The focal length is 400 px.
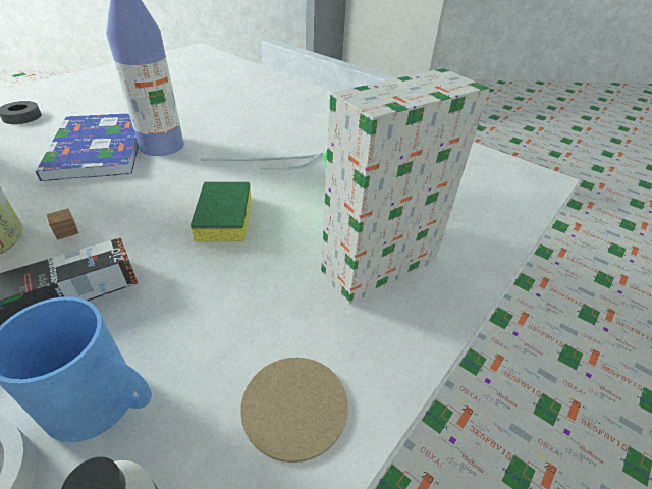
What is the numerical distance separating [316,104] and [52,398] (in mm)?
748

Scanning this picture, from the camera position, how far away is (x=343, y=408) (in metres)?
0.365

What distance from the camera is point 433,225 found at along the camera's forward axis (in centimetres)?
46.5

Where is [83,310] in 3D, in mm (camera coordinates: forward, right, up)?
(335, -203, -55)

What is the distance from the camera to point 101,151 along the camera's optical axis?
0.657 m

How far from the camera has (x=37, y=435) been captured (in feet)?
1.114

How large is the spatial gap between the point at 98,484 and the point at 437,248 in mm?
409

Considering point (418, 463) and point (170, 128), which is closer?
point (170, 128)

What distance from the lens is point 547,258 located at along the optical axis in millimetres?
1446

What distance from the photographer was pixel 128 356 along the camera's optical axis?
400mm

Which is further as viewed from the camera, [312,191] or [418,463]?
[418,463]

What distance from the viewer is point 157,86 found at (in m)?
0.621

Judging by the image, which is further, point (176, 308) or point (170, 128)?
point (170, 128)

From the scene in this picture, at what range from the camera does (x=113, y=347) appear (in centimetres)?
33.2

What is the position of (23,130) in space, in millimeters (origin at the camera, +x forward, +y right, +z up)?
(735, -555, 209)

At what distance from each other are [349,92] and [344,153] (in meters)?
0.052
